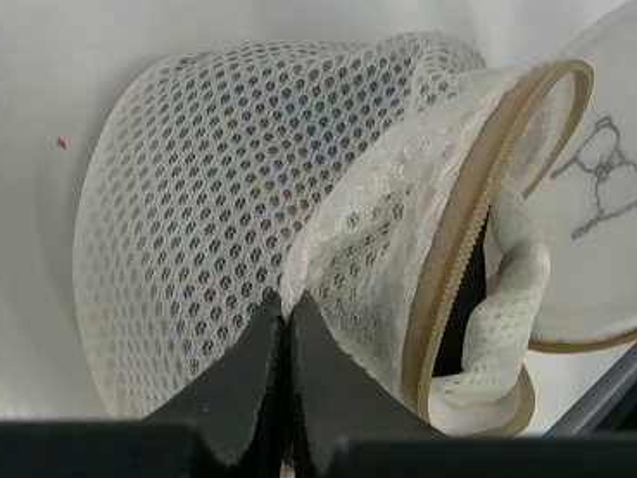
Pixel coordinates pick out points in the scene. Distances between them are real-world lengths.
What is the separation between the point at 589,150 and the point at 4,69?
201 mm

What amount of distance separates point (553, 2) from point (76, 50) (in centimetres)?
33.5

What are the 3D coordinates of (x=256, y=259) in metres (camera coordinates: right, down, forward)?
(-0.015, 0.005, 0.159)

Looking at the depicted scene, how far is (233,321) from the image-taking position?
158 millimetres

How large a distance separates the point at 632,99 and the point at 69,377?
0.217 m

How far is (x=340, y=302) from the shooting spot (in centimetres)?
14.3

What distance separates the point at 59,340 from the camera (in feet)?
0.656

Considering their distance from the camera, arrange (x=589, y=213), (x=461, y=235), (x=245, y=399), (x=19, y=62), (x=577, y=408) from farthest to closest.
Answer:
1. (x=577, y=408)
2. (x=589, y=213)
3. (x=19, y=62)
4. (x=461, y=235)
5. (x=245, y=399)

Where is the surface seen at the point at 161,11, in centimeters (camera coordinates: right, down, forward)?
(-5.6, -8.1, 23.5)

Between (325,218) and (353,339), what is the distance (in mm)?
27

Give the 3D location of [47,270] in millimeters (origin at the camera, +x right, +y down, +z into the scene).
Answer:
(-81, 9, 199)

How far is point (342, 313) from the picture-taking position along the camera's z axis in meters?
0.144

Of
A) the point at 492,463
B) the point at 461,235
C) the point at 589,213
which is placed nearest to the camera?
the point at 492,463

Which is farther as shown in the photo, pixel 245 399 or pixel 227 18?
pixel 227 18

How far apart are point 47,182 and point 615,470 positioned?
0.196 metres

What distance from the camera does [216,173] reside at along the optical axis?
168mm

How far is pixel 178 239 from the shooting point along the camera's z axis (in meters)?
0.166

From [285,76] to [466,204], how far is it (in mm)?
67

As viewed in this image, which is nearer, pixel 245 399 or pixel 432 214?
pixel 245 399

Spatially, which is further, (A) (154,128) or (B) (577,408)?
(B) (577,408)

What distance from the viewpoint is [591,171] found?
250mm

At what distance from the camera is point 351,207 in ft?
0.467

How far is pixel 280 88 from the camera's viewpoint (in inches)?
6.98
